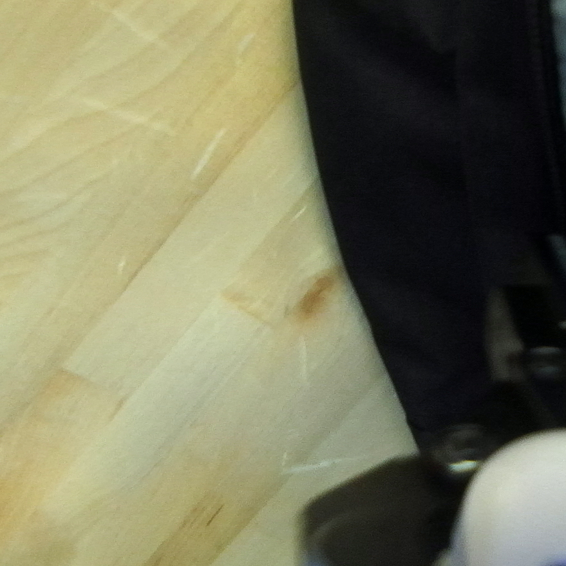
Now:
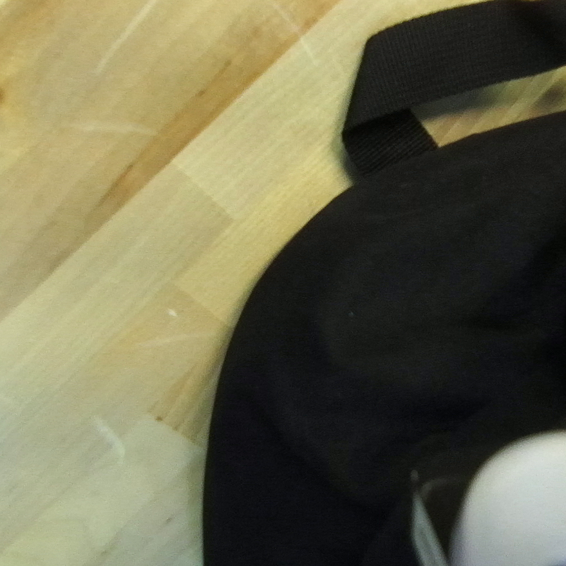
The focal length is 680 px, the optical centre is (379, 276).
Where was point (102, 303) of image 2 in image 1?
out of view
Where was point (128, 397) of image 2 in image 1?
out of view
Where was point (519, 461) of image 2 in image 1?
on the gripper
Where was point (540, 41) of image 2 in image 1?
out of view
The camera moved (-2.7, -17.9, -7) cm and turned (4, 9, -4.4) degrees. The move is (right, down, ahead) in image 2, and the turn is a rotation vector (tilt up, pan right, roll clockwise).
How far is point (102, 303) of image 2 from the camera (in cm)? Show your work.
Match in image 1: out of view, so can't triangulate
Depth ≈ 20.8 cm
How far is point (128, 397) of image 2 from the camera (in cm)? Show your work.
Match in image 1: out of view, so can't triangulate
Depth ≈ 22.5 cm
